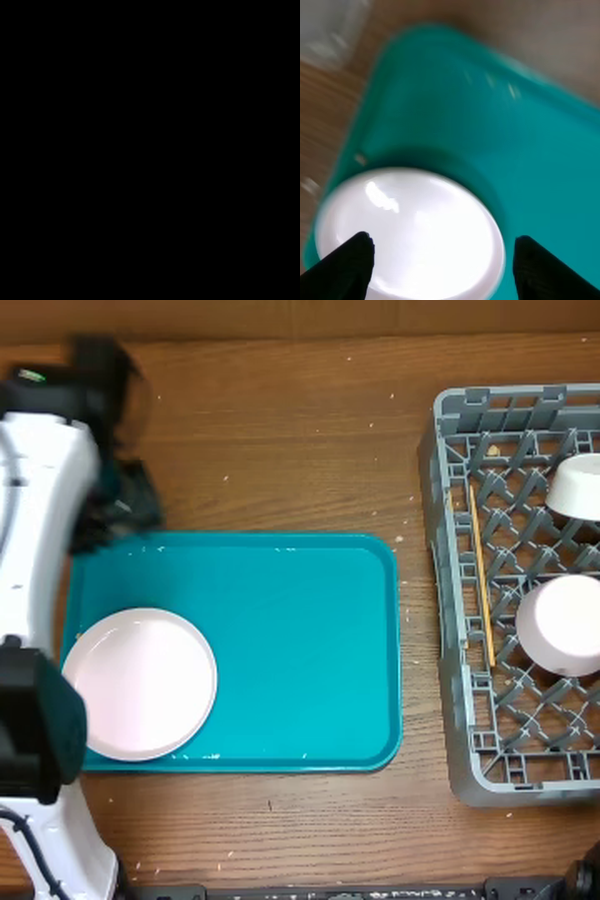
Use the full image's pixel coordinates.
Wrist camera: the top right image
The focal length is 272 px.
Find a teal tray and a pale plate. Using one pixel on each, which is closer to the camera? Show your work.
Teal tray: at (577, 142), depth: about 23.6 cm
Pale plate: at (411, 233), depth: about 27.7 cm
Depths: 23.6 < 27.7
Closer: teal tray
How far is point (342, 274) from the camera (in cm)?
6.8
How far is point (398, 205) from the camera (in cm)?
26.2
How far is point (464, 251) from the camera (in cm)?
27.8
